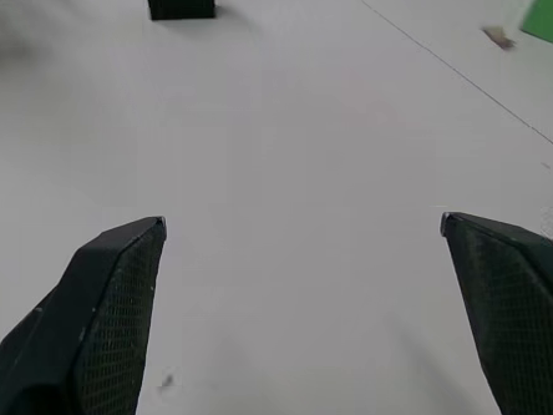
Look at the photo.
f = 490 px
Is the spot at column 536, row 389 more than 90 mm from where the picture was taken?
No
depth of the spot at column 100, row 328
6.5 cm
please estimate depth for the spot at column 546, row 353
7.0 cm
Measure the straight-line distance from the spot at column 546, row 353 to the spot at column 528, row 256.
1.4 cm
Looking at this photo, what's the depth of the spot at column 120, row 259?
7.5 cm
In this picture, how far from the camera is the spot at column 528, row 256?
7.6 cm
